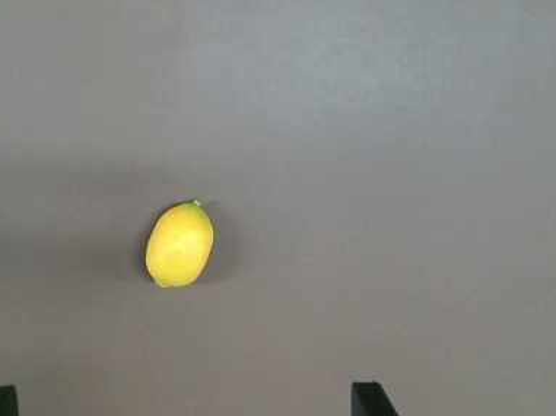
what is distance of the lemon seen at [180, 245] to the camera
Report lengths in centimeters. I'd say 54.8 cm.
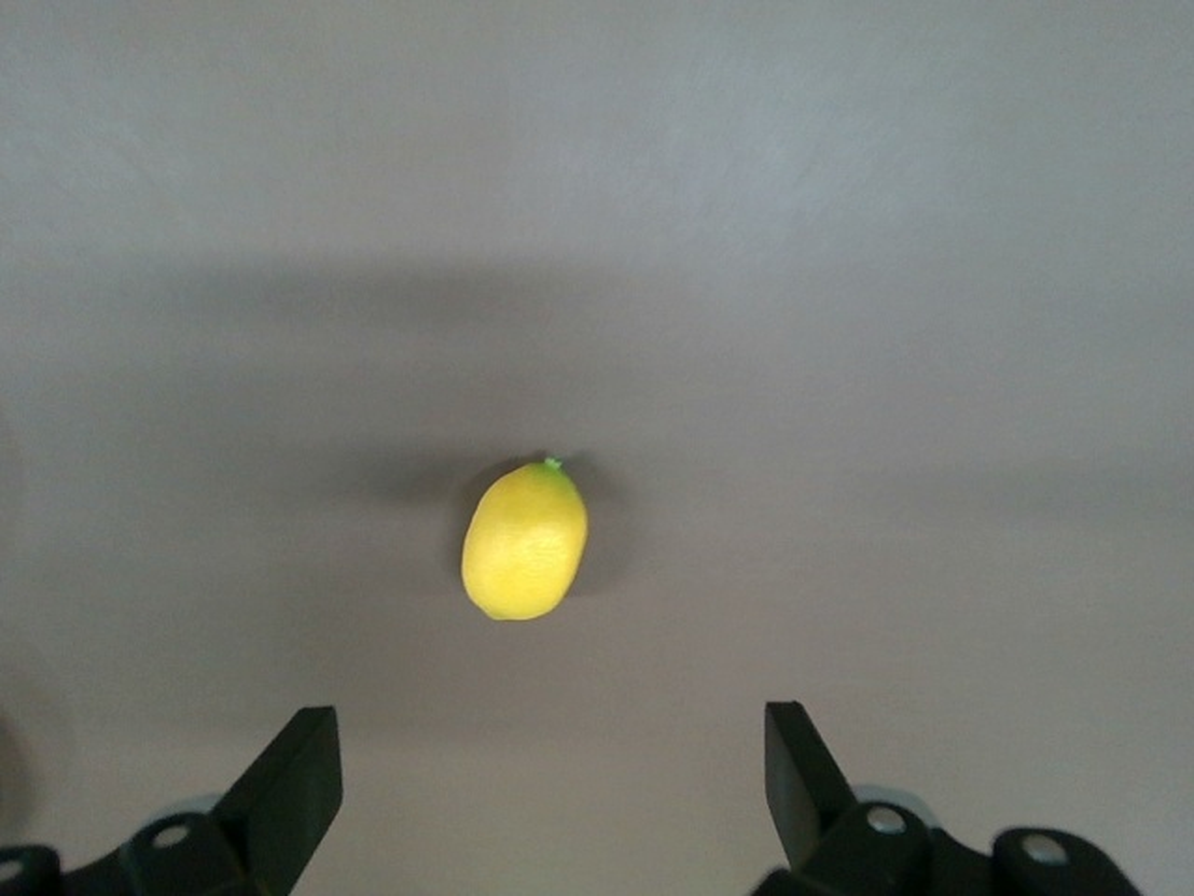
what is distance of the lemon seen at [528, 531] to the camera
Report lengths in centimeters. I'd say 36.3 cm.
